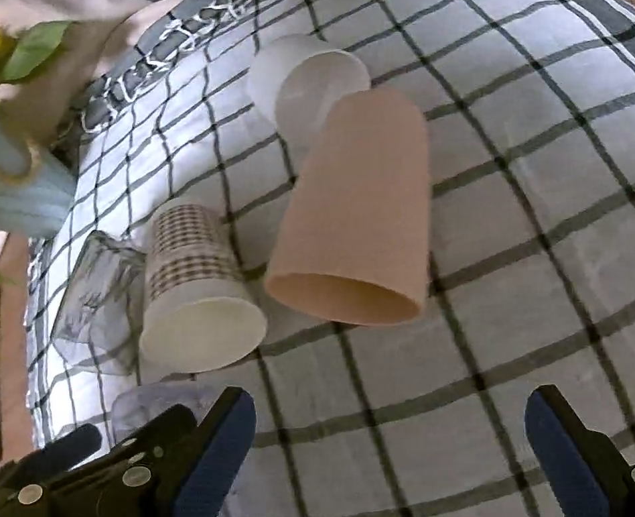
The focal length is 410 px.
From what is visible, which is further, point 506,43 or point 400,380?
point 506,43

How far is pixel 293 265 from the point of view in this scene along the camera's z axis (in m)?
0.166

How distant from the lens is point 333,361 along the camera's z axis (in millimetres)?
219

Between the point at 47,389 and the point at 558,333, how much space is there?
478mm

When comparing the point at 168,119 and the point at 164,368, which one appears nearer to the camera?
the point at 164,368

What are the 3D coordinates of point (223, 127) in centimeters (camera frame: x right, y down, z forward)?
(-8.5, -11.3, 34.2)

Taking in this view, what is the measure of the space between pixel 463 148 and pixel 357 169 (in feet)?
0.276

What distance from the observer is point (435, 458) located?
0.175 m

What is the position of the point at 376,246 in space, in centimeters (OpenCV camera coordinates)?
(2.3, -0.5, 16.0)

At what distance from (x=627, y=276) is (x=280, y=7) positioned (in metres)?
0.405

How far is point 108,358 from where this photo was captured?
0.321 m

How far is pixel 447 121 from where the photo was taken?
0.235 m

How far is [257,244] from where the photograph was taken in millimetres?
274

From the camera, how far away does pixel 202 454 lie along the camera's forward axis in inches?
3.23

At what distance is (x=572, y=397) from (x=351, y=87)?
21.9 cm

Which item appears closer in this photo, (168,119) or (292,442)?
(292,442)

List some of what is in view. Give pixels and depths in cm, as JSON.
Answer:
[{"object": "cloth", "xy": [619, 257], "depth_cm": 16.1}, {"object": "peach cup", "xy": [364, 210], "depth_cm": 16.6}]

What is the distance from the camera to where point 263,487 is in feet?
0.704
